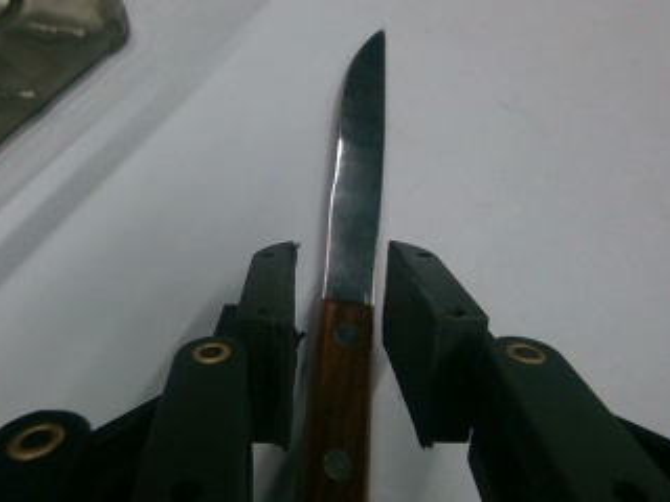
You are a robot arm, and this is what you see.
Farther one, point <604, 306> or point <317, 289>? Of the two, point <604, 306> and point <317, 289>, the farther is point <604, 306>.
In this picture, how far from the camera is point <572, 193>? Point <572, 193> sits 14.3 centimetres from the camera.
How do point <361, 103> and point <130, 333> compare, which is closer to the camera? Between point <361, 103> and point <130, 333>, the one that comes first in depth is point <130, 333>.
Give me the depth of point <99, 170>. The photo places point <99, 170> at a depth of 12.7 centimetres.
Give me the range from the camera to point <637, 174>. Point <637, 174> appears at a camera distance of 14.9 centimetres.
